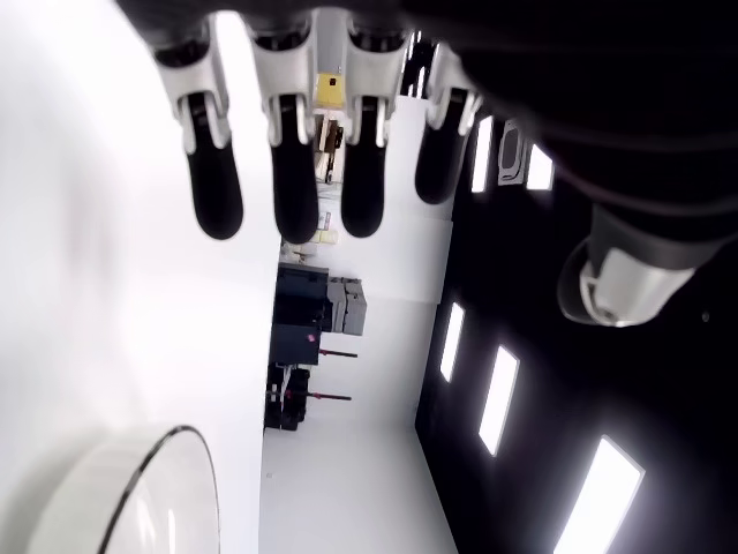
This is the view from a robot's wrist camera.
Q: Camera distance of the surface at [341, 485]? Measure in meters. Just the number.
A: 4.11
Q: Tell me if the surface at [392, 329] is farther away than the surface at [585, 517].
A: Yes
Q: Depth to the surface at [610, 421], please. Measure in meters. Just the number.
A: 2.61
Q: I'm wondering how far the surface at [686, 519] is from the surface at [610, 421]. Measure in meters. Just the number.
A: 0.89
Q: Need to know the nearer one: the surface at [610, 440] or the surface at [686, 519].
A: surface at [686, 519]
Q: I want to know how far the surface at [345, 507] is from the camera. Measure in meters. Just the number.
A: 3.89
